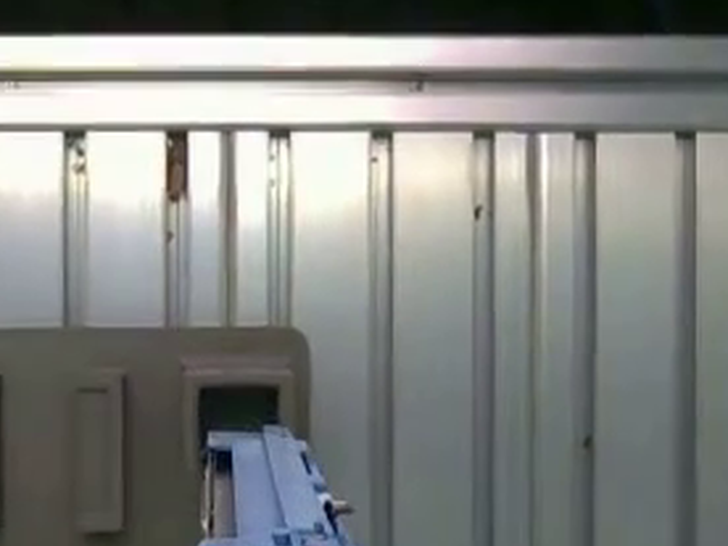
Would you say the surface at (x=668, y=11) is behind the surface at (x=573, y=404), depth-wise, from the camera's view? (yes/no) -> yes
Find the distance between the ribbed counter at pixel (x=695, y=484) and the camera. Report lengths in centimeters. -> 42.8 cm
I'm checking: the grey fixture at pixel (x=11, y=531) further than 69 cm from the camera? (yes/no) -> no
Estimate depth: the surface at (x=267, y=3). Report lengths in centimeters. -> 122.0 cm
